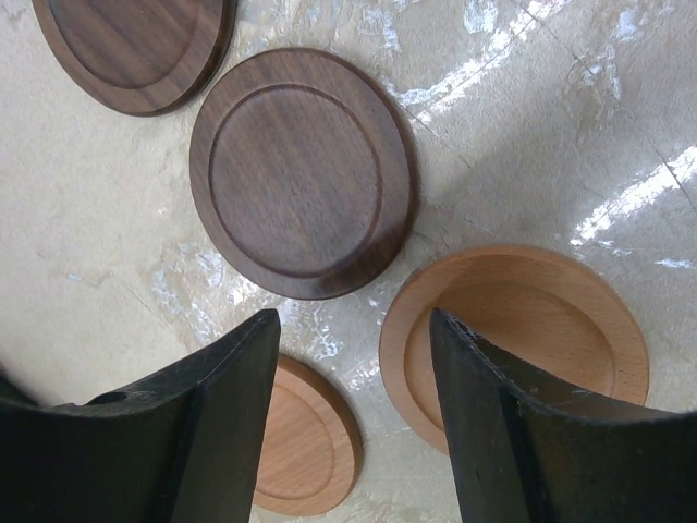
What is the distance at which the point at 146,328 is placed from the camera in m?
0.214

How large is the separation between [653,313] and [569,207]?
4.3 centimetres

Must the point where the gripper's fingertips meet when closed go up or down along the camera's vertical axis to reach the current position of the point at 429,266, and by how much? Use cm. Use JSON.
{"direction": "up", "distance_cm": 1.8}

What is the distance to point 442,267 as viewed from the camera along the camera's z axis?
0.477 feet

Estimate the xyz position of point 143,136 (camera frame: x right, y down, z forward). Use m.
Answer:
(-0.089, -0.055, 0.178)

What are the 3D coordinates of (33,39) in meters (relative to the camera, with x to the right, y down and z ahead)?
(-0.138, -0.097, 0.181)

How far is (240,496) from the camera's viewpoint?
0.102m

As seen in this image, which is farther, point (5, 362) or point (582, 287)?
point (5, 362)

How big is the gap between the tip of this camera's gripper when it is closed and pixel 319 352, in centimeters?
4.1

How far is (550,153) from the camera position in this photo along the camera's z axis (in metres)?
0.130

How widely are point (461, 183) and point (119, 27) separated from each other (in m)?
0.139

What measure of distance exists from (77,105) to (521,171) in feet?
0.605

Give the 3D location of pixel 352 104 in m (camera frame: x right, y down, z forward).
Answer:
(-0.002, -0.053, 0.138)

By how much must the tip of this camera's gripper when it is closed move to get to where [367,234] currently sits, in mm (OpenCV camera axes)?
(5, -30, 1)

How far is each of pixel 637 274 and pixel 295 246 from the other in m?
0.115

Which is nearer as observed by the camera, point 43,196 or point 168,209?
point 168,209

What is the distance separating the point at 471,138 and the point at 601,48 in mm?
42

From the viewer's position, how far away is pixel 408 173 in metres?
0.138

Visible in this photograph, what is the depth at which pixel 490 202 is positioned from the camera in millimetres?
140

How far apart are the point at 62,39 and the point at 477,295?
0.615 feet

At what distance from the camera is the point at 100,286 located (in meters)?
0.215

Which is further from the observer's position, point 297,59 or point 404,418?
point 404,418

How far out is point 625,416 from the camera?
4.1 centimetres

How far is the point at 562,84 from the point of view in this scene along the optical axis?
0.123 metres

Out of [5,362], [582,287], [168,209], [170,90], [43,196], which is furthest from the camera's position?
[5,362]

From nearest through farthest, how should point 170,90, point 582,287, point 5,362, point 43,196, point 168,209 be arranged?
point 582,287
point 170,90
point 168,209
point 43,196
point 5,362

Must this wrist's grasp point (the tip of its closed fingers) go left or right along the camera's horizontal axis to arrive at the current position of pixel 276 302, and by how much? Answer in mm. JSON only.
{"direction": "left", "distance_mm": 33}
